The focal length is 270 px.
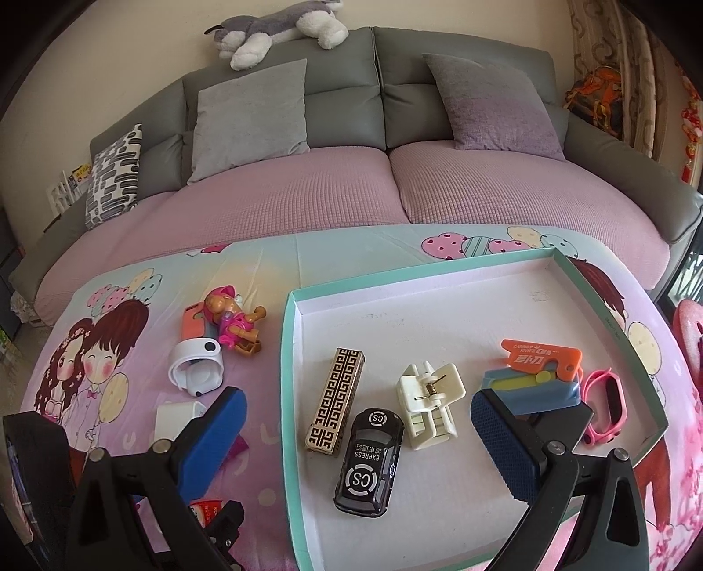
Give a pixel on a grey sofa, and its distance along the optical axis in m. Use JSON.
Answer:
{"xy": [377, 110], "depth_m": 0.715}

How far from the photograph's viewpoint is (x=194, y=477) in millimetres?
62

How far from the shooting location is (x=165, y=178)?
0.790 m

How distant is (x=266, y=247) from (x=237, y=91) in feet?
2.315

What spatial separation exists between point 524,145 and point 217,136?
3.002 ft

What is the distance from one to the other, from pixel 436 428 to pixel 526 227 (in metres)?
0.330

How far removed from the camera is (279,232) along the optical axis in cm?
40.6

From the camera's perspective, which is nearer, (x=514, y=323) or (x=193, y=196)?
(x=514, y=323)

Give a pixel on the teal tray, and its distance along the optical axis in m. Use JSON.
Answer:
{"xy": [286, 351], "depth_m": 0.196}

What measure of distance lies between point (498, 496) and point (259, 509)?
161 mm

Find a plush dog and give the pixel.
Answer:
[281,26]

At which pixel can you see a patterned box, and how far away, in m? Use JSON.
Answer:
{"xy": [335, 400], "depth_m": 0.175}

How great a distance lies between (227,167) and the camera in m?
0.652

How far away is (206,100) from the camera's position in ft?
1.963

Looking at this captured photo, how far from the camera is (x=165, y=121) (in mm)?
699

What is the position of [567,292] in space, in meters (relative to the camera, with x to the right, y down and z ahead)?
(0.228, -0.019, 0.226)

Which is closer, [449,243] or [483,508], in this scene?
[483,508]

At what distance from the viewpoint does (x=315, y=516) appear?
135 mm

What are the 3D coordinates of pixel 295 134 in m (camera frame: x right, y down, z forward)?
(-0.177, -0.508, 0.646)

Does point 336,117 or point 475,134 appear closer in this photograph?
point 475,134

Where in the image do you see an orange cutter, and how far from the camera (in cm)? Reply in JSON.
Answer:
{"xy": [540, 358], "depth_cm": 14.6}

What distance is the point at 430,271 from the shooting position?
0.784 feet

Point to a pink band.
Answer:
(606, 403)
